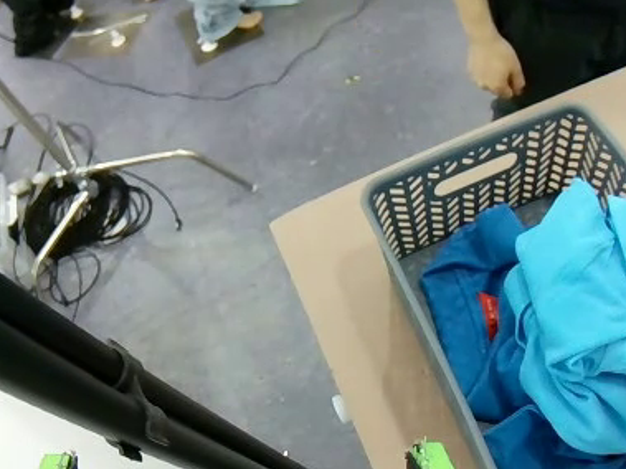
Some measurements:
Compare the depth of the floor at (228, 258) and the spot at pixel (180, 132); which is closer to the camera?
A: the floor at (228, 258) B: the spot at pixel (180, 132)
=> A: the floor at (228, 258)
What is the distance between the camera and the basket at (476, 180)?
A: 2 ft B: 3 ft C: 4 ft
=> A: 2 ft
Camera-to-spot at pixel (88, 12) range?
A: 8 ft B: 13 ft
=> A: 8 ft
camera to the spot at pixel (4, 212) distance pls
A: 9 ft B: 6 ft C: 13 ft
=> B: 6 ft
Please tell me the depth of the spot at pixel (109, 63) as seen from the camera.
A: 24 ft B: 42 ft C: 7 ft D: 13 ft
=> C: 7 ft
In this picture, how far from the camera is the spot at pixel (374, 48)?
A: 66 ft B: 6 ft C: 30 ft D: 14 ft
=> B: 6 ft
